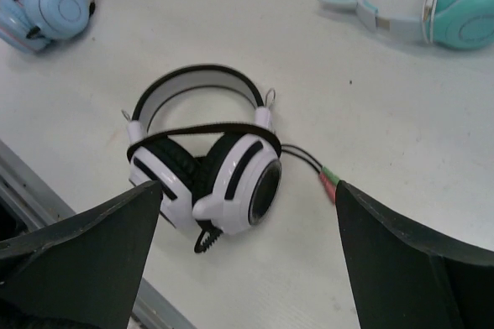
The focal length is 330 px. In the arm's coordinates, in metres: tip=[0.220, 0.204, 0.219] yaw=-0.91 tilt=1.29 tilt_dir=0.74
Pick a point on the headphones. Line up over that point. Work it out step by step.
Headphones: at (215, 169)
Spot straight below the gripper: (308, 243)
Gap right in the image ~ -0.063 m
Gap up in the image ~ 0.050 m
Image right, in the arm's axes = (cos(yaw), sin(yaw)) = (cos(-0.91), sin(-0.91)) = (0.614, -0.790)
Image up, in the arm's axes = (-sin(yaw), cos(yaw)) = (0.790, 0.614)
Move = gap right * image right + gap up * image up = -0.063 * (0.614, -0.790) + 0.050 * (0.790, 0.614) = (0.001, 0.080) m
Goal = tip + move = (0.220, 0.204) + (0.001, 0.080) = (0.221, 0.284) m
Distance to move = sqrt(0.001**2 + 0.080**2) = 0.080 m
Lined up before moving (within 0.02 m)? 0.080 >= 0.02, so no
